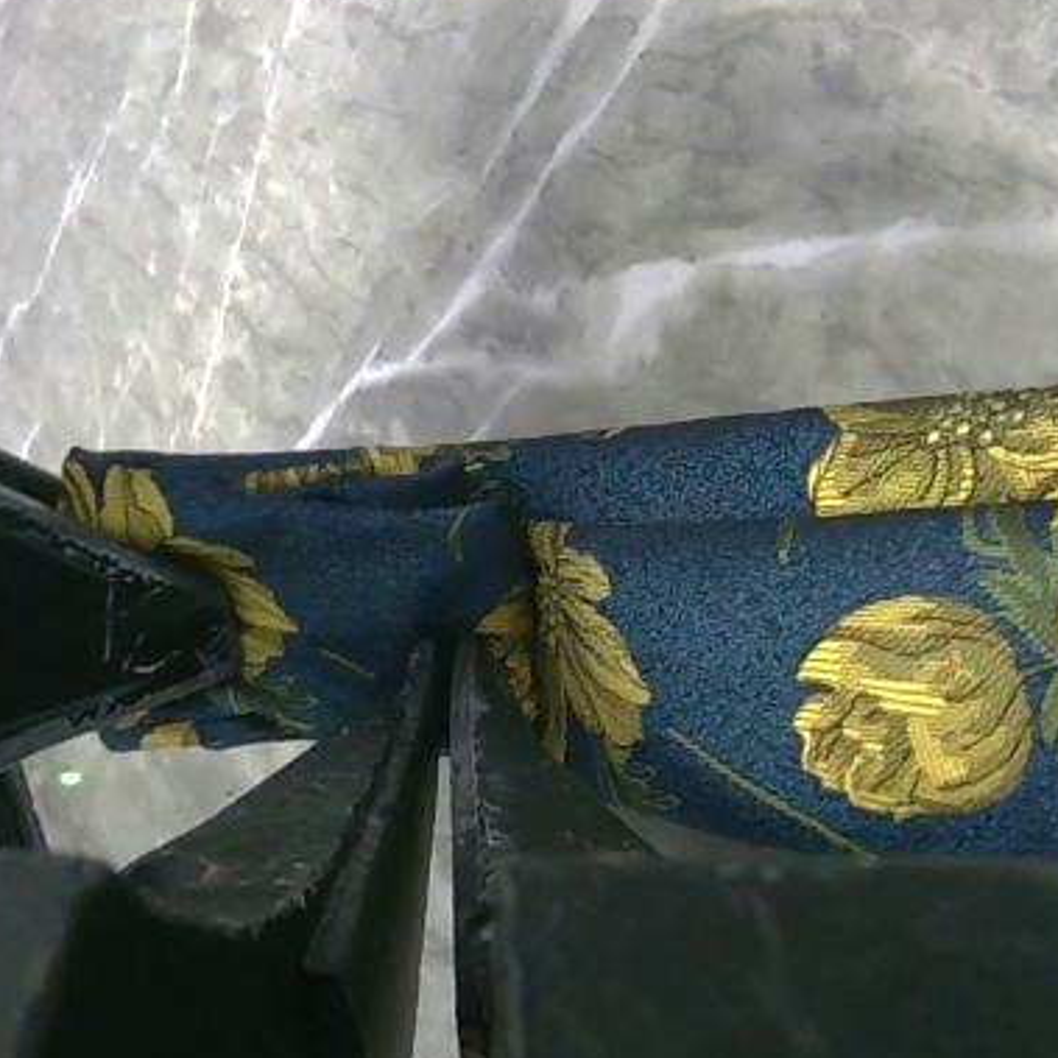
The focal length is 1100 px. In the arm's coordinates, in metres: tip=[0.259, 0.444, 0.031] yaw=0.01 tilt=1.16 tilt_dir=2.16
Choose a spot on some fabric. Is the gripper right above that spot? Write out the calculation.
Fabric: at (1042, 621)
Going straight down, the gripper lands at: (535, 660)
Offset right in the picture ≈ 0.076 m
Offset up in the picture ≈ 0.011 m
Picture right, in the arm's axes = (cos(yaw), sin(yaw)) = (cos(0.01), sin(0.01)) = (1.000, 0.010)
Picture up, in the arm's axes = (-sin(yaw), cos(yaw)) = (-0.010, 1.000)
Move = offset right × picture right + offset up × picture up = 0.076 × (1.000, 0.010) + 0.011 × (-0.010, 1.000) = (0.076, 0.012) m
Goal = tip + move = (0.259, 0.444) + (0.076, 0.012) = (0.335, 0.456) m
Length of the move = √(0.076² + 0.012²) = 0.077 m
Lined up (within 0.02 m)? 0.077 ≥ 0.02, so no
